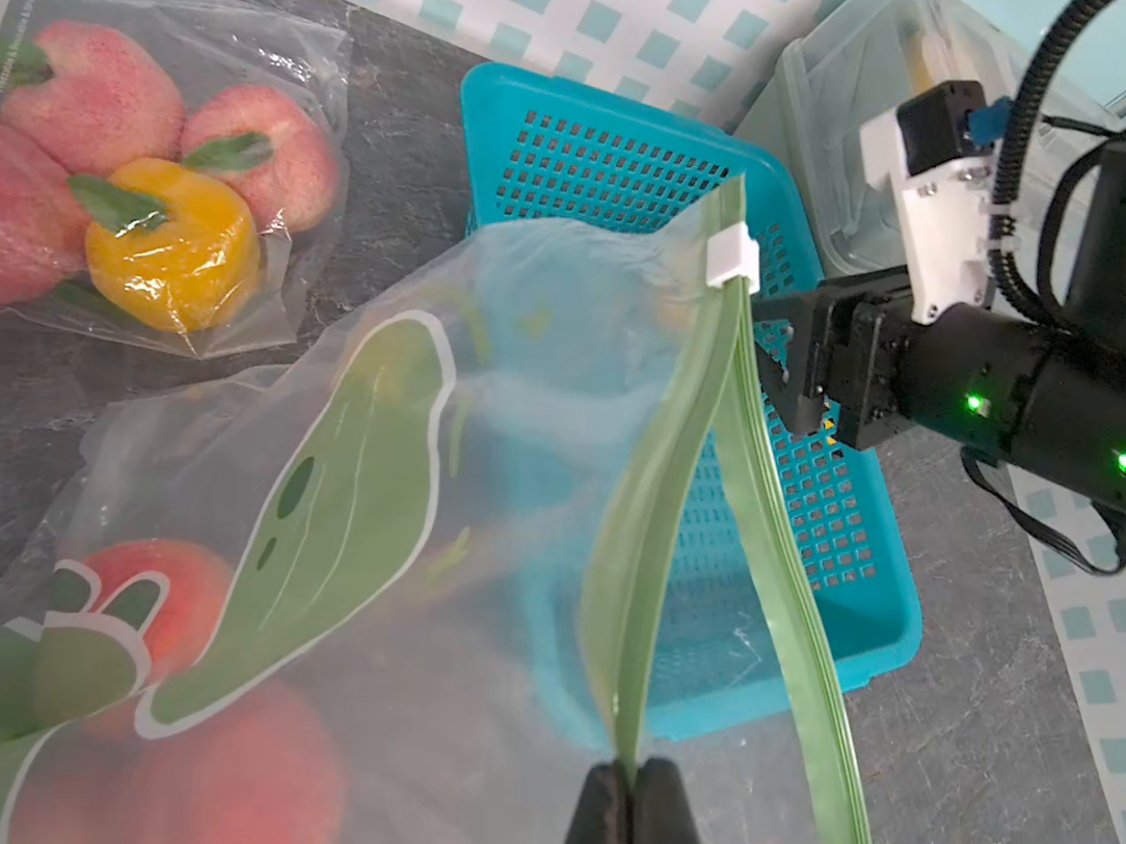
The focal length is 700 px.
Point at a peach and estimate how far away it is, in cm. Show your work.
Pixel: (104, 109)
Endpoints: (56, 159), (141, 46)
Apparent span = sqrt((141 - 56)^2 + (159 - 46)^2) = 141 px
Physical span: about 6.7 cm
Depth = focal length * physical span / apparent span = 700 * 6.7 / 141 = 33.3 cm
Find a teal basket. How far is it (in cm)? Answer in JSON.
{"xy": [574, 153], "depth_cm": 46.0}
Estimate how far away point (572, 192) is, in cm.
48.8
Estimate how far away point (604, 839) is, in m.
0.08
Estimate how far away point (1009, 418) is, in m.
0.24
